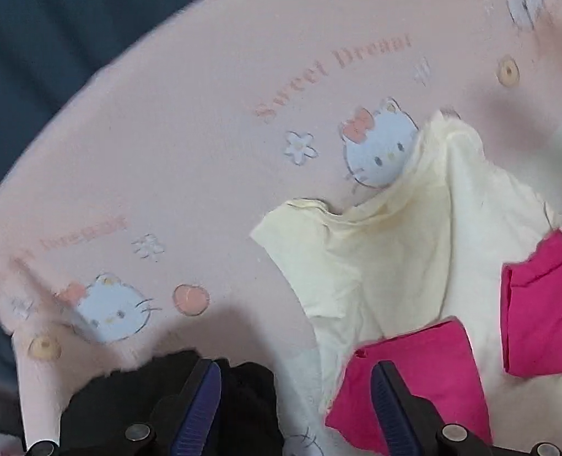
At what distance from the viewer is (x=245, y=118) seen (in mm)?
509

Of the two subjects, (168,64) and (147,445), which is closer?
(147,445)

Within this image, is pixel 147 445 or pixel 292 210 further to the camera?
pixel 292 210

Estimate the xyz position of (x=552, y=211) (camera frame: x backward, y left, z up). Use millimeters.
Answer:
(-437, -457, 46)

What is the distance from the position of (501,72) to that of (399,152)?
333 mm

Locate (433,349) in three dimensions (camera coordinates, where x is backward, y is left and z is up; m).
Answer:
(-0.425, -0.218, -0.169)

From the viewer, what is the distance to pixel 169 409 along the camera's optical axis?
83 millimetres

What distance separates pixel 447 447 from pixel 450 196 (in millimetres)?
553

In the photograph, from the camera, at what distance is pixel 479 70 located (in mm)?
583

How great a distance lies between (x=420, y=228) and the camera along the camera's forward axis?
0.54 metres

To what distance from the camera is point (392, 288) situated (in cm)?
51.2

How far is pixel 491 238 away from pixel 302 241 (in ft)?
1.04

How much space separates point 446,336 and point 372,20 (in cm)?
54.9

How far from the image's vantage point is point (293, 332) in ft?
1.70

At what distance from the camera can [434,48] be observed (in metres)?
0.57

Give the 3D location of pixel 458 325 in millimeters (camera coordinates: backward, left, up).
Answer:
(-425, -256, -135)

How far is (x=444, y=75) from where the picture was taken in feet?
1.95

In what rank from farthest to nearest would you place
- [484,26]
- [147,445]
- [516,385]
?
[484,26]
[516,385]
[147,445]

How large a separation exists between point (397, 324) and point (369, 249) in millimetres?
135

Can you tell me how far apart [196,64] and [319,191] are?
0.969 ft

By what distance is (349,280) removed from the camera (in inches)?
21.15

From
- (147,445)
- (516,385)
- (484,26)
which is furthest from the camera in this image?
(484,26)
